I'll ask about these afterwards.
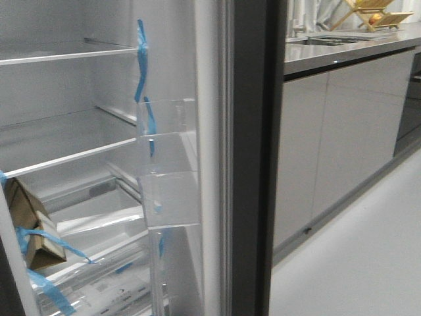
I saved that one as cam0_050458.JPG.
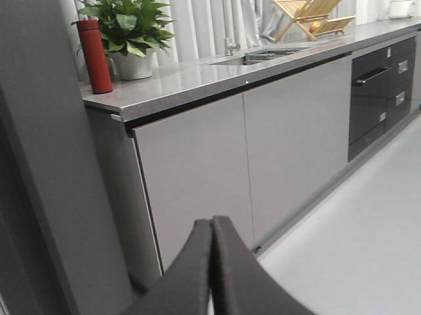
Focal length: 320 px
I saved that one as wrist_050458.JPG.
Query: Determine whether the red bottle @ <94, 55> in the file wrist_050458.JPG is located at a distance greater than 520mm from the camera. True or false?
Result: True.
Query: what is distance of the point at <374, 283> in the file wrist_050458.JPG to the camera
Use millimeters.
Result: 1210
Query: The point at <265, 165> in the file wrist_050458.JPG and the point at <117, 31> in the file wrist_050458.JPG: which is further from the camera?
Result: point at <265, 165> in the file wrist_050458.JPG
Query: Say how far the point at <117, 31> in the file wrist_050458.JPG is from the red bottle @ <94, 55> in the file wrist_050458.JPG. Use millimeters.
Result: 152
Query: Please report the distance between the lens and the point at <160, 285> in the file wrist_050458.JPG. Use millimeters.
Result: 75
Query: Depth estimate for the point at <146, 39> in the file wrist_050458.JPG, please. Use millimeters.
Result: 1210
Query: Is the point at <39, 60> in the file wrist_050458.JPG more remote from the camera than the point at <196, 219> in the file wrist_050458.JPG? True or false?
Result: False.
